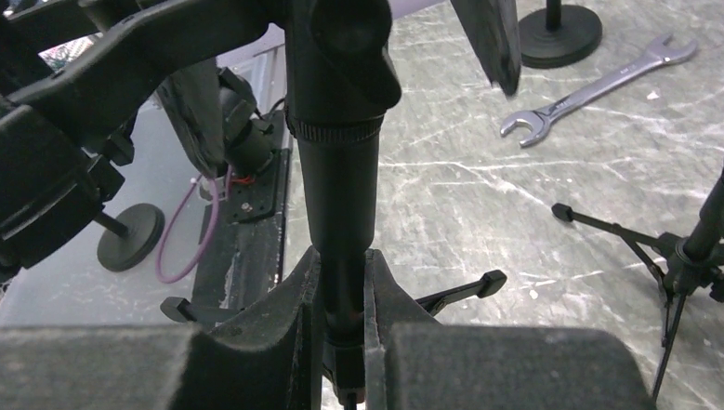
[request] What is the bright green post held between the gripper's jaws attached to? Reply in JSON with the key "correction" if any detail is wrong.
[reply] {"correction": "The post between the jaws is black, not bright green."}
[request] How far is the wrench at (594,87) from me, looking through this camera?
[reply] around 45.0 centimetres
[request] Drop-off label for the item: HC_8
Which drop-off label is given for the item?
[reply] HC_8
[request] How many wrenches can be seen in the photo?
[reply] One wrench
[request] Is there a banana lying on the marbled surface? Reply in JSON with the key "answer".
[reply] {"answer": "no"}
